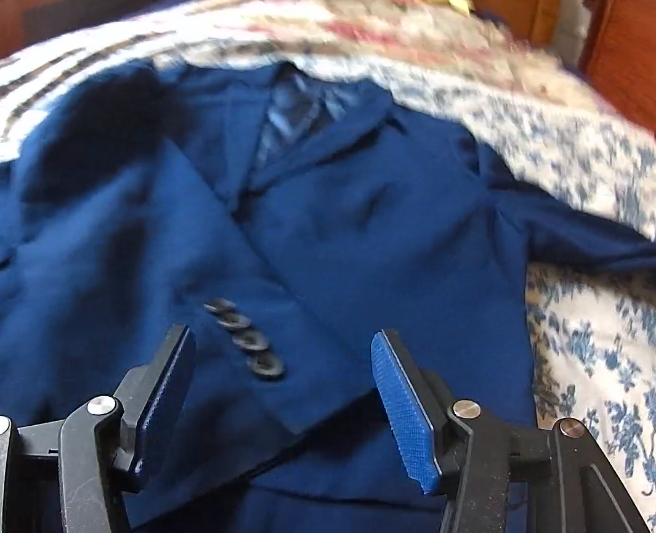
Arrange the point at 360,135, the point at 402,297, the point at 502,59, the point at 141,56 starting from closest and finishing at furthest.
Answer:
the point at 402,297, the point at 360,135, the point at 141,56, the point at 502,59

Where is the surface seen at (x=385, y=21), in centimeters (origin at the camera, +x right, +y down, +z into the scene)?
(22.2, -83.2, 109.8)

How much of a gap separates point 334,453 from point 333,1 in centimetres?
146.9

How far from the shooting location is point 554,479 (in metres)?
0.059

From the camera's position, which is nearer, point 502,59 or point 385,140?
point 385,140

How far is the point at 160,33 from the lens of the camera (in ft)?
2.082

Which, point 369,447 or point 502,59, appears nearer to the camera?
point 369,447

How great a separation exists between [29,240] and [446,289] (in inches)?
10.78

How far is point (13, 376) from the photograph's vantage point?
120 mm

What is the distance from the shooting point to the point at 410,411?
0.082 meters

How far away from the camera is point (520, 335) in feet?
0.683

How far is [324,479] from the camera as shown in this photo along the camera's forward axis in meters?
0.135

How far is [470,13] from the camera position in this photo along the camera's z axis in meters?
1.220

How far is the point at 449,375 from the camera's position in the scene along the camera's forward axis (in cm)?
18.2

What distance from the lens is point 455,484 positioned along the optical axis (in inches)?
2.51

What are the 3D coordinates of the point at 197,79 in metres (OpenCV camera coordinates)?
(-0.170, -0.247, 0.437)

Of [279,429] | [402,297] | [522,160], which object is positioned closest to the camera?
[279,429]

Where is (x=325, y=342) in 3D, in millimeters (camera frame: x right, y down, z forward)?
(-1, 38, 190)

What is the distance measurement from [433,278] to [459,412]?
0.166 meters

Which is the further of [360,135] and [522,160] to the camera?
[522,160]

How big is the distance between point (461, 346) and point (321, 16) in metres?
1.094

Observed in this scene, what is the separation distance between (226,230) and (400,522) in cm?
19.8

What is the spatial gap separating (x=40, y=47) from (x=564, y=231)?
994 mm
